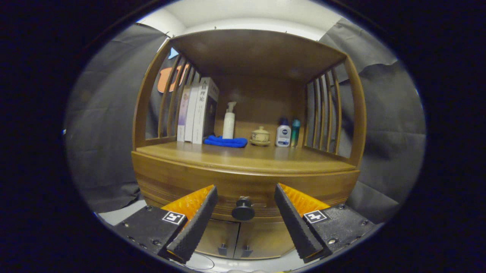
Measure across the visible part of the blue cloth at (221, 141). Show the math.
Real size ≈ 14.7 cm
Endpoints: (204, 140), (246, 143)
Size in the image = √((246 − 204)² + (143 − 140)²) = 42 px
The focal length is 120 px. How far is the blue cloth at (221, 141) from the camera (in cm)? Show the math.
Depth = focal length × real size ÷ size in the image = 120 × 14.7 ÷ 42 = 42.0 cm
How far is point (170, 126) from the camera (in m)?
0.357
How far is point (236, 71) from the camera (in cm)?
46.9
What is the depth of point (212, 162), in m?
0.216
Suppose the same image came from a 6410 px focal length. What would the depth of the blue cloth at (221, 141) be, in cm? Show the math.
Depth = focal length × real size ÷ size in the image = 6410 × 14.7 ÷ 42 = 2243.5 cm
